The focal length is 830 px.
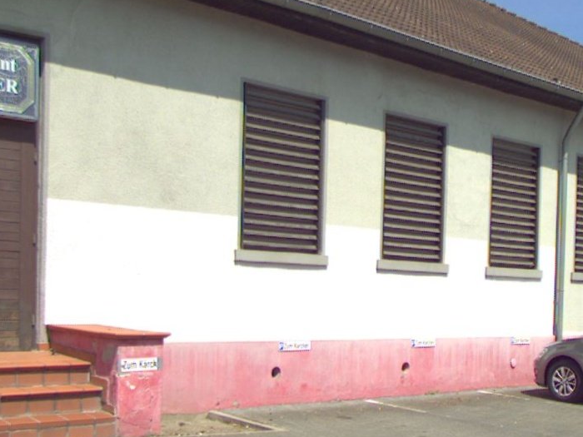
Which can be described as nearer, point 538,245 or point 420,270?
point 420,270

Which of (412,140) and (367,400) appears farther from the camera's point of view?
(412,140)

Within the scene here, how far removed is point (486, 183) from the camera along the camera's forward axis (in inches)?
523

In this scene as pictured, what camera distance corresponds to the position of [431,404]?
10782 mm

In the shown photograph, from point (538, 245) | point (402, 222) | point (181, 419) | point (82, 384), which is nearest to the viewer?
point (82, 384)

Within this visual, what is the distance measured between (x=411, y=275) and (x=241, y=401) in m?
3.44

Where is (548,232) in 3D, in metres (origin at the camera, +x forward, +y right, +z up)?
(14.29, 4.48, -0.24)

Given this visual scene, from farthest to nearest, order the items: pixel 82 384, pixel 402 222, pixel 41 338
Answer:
1. pixel 402 222
2. pixel 41 338
3. pixel 82 384

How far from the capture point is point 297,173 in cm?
1105

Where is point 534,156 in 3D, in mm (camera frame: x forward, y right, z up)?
(14303, 4200, 1031)

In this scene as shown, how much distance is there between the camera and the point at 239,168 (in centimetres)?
1043

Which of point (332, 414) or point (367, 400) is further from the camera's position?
point (367, 400)

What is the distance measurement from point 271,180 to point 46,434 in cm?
472

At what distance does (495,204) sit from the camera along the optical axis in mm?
13658

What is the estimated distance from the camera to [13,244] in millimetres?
8705

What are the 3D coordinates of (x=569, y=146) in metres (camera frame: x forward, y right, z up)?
(14.53, 4.88, 1.20)

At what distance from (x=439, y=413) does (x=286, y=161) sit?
368 cm

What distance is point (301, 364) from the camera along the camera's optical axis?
1076cm

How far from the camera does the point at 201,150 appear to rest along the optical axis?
10085 millimetres

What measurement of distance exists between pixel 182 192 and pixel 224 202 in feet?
1.98

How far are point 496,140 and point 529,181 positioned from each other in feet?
3.48

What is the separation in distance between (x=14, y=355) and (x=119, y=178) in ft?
7.60

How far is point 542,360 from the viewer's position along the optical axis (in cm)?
1246
